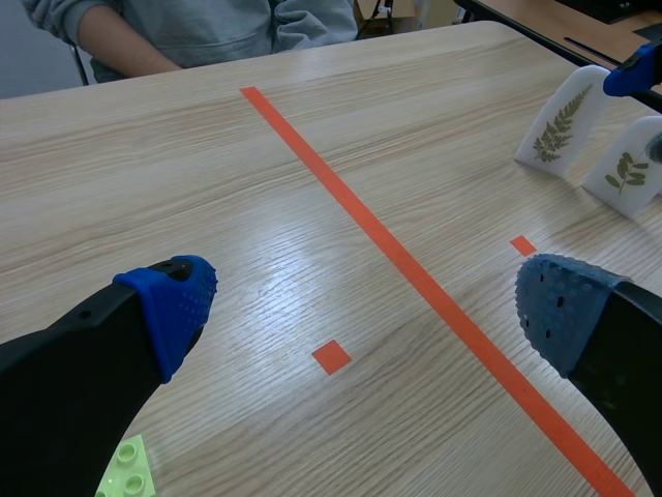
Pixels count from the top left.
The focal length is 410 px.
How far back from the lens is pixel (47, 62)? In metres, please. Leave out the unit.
0.823

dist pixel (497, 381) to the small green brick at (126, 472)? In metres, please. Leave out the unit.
0.235

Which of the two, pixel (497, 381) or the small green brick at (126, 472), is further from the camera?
pixel (497, 381)

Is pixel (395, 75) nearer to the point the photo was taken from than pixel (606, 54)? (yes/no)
yes

